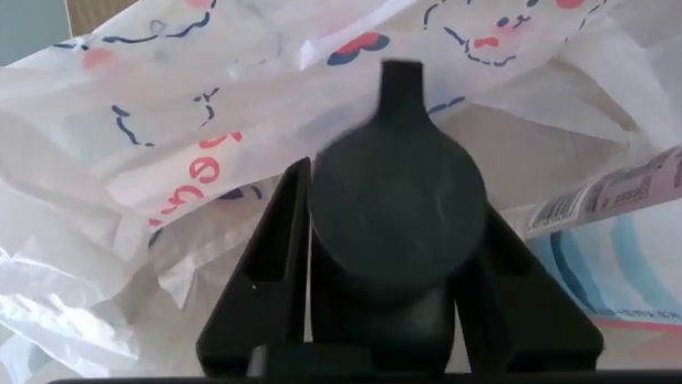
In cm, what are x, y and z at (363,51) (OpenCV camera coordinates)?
(1.0, -6.0, 15.2)

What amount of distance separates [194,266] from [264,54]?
0.366ft

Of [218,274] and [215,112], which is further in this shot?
[218,274]

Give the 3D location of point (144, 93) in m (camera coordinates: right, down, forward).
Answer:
(-0.069, -0.035, 0.125)

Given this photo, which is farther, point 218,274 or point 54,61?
point 218,274

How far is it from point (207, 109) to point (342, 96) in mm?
57

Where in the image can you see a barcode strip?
(593, 200)

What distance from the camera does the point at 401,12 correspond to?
14.9cm

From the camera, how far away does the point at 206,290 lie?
182mm

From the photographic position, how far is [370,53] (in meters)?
0.154

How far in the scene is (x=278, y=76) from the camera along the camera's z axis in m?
0.143

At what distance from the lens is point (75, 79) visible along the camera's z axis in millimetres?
114

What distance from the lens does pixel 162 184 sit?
139mm

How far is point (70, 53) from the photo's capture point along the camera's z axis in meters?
0.112

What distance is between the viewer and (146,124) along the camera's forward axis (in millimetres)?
130

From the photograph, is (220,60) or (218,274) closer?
(220,60)

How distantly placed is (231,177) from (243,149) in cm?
1.3

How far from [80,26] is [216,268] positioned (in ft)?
0.507
